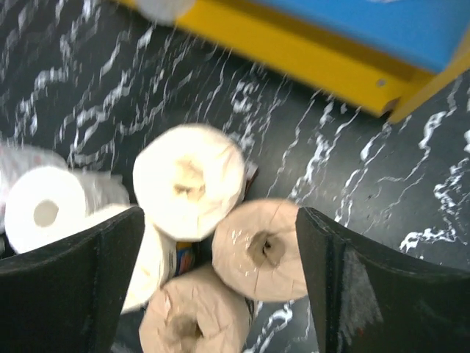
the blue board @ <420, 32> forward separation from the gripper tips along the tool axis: 16 centimetres
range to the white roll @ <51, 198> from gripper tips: 28 centimetres
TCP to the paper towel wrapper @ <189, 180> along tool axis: 11 centimetres
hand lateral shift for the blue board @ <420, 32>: 17 centimetres to the right
